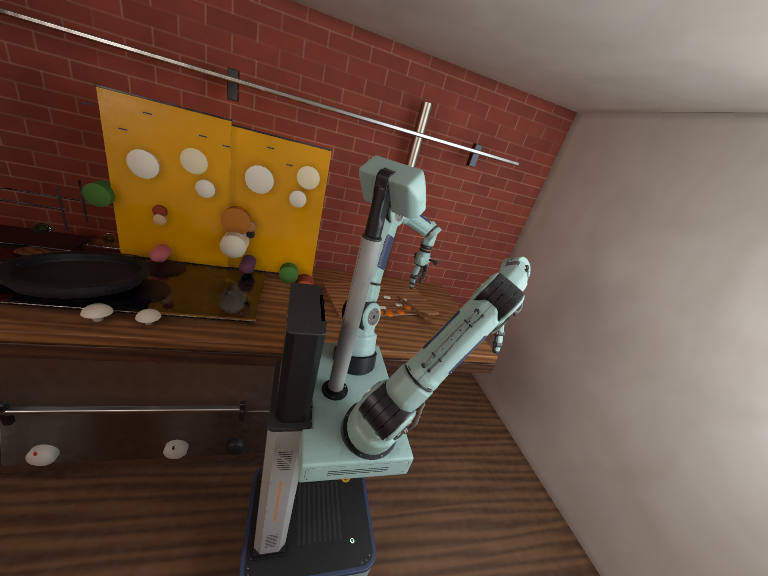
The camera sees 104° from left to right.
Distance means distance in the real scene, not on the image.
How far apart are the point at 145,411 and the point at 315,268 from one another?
3.858 feet

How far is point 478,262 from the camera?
2.607 metres

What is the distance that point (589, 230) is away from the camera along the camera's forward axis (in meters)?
1.965

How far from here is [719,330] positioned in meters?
1.329

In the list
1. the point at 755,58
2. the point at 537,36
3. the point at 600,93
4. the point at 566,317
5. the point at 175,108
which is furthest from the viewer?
the point at 566,317

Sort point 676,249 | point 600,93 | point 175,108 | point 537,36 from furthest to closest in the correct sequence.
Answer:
1. point 600,93
2. point 676,249
3. point 175,108
4. point 537,36

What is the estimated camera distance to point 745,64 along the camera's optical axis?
0.967m

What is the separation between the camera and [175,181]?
1498mm

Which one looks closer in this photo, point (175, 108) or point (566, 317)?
point (175, 108)

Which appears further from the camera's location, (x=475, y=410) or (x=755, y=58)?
(x=475, y=410)

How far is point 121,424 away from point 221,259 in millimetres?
912

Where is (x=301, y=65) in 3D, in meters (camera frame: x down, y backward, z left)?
(-1.245, -1.687, 0.462)

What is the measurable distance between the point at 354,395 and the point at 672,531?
1.674 metres

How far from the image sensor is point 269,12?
61.16 inches

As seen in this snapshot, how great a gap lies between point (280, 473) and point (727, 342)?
1877 mm

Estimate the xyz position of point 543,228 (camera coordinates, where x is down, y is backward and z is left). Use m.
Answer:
(-0.459, -2.328, -1.231)

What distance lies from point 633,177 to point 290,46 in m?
2.066

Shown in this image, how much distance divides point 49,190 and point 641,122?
341.2 cm

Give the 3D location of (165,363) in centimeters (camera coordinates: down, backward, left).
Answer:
(32.9, -131.3, 95.2)

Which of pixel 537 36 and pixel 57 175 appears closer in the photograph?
pixel 537 36

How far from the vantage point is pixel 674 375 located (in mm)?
1460

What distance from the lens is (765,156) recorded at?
125.7cm

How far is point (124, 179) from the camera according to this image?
144.9 centimetres
